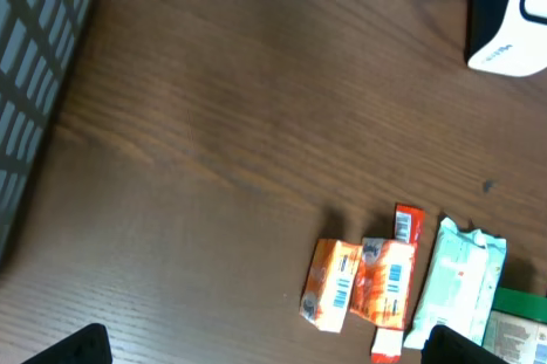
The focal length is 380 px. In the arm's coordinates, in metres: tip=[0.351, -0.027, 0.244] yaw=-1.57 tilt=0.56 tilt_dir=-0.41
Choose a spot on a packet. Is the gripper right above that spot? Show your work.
Packet: pixel (335, 262)
Going straight down, the gripper lands at: (193, 262)
Error right in the picture ≈ 0.112 m
Error up in the picture ≈ 0.003 m
Picture right, in the arm's axes = (cos(yaw), sin(yaw)) = (cos(-1.57), sin(-1.57)) = (0.001, -1.000)
Picture up, in the arm's axes = (-sin(yaw), cos(yaw)) = (1.000, 0.001)
Move = error right · picture right + error up · picture up = 0.112 · (0.001, -1.000) + 0.003 · (1.000, 0.001) = (0.003, -0.112) m
New position = tip + move = (0.351, -0.027) + (0.003, -0.112) = (0.354, -0.139) m
Distance to move = √(0.003² + (-0.112)²) = 0.112 m
Lined up (within 0.02 m)? 0.112 ≥ 0.02, so no
